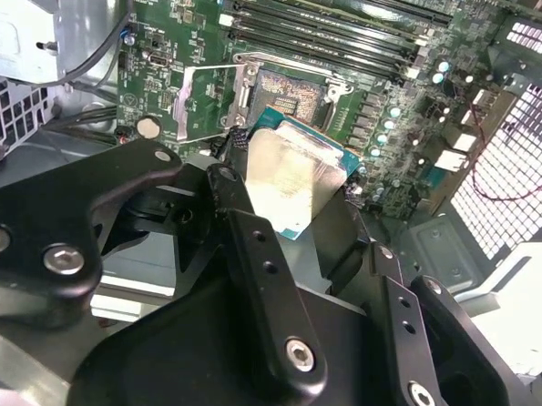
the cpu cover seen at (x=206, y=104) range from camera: 12.3 in
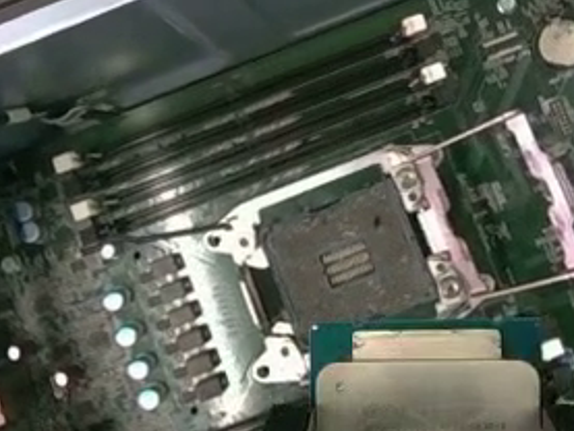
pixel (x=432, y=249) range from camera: 12.7 in
